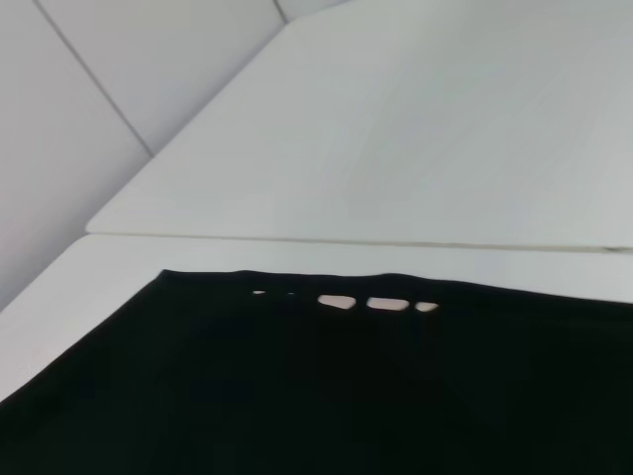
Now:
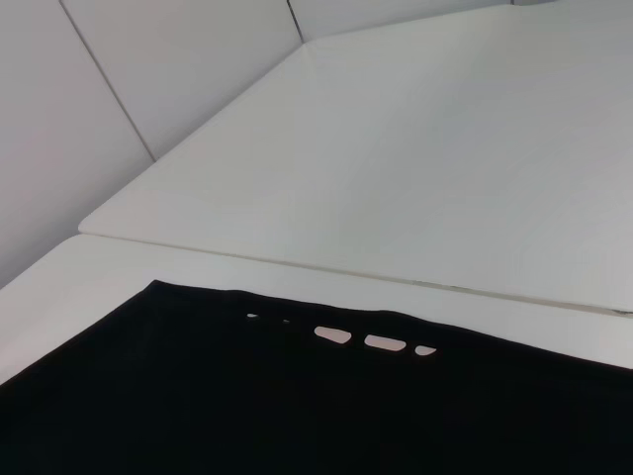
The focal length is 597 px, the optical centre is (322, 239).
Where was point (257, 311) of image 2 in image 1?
[263, 287]
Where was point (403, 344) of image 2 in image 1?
[405, 303]
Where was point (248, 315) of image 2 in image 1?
[254, 292]
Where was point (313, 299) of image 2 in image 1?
[316, 271]
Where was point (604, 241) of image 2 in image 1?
[593, 184]
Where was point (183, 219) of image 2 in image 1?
[185, 209]
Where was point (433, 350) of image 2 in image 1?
[435, 306]
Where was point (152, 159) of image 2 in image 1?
[150, 155]
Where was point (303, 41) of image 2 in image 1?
[285, 21]
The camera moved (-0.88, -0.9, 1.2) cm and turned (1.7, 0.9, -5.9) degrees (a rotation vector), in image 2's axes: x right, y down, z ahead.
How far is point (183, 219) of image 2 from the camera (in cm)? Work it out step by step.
Same point in image 1: (185, 209)
Lens distortion: small
Corrected for the turn = (185, 209) rotated by (-1.7, -0.9, 5.9) degrees = (178, 212)
Parallax in y = 212 - 219 = -7 px, too small to triangulate
Depth ≈ 73.0 cm
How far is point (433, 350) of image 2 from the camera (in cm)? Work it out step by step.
Same point in image 1: (435, 306)
Lens distortion: small
Corrected for the turn = (435, 306) rotated by (-1.7, -0.9, 5.9) degrees = (417, 335)
Parallax in x = 417 - 433 = -16 px
Pixels from centre = 417 - 322 = 95 px
Depth = (focal length * move right - pixels from centre * move ahead) / parallax = (597 * (-0.88) - 95 * 1.2) / (-16) = (-525.36 - 114) / (-16) = -639.36 / (-16) = 40.0 cm
